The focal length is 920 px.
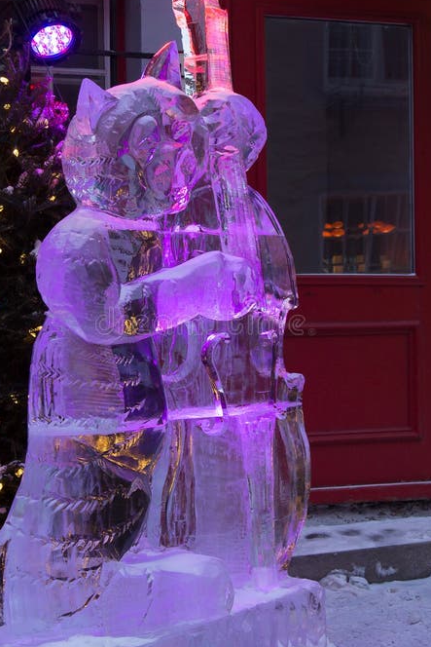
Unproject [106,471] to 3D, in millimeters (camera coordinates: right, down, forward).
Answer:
(-260, 352, 2188)

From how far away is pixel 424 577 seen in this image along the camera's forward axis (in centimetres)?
420

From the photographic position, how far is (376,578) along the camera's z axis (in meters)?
4.11

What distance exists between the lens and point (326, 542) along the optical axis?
425cm

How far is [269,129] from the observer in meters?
4.85

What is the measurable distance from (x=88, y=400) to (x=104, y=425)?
0.23 ft

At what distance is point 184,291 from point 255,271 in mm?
327

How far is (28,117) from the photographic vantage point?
3.48 m

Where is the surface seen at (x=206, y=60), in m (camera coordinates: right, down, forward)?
(-0.03, -0.77, 2.67)

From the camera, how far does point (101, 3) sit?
493 cm

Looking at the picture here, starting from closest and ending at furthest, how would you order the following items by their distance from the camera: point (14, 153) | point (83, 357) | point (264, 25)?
1. point (83, 357)
2. point (14, 153)
3. point (264, 25)

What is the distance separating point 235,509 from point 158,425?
1.24 feet

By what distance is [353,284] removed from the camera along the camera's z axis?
489 centimetres

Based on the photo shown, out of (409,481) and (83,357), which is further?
(409,481)

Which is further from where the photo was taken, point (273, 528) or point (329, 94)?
point (329, 94)

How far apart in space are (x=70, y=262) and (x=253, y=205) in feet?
2.37

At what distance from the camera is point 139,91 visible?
229 cm

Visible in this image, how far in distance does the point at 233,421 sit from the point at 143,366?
363 mm

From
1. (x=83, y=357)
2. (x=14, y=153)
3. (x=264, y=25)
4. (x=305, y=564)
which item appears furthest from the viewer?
(x=264, y=25)

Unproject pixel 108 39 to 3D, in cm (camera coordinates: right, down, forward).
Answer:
(-57, -152, 488)

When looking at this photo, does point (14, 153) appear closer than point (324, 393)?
Yes

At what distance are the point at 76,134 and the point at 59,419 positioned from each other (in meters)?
0.70

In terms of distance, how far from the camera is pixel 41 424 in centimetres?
221
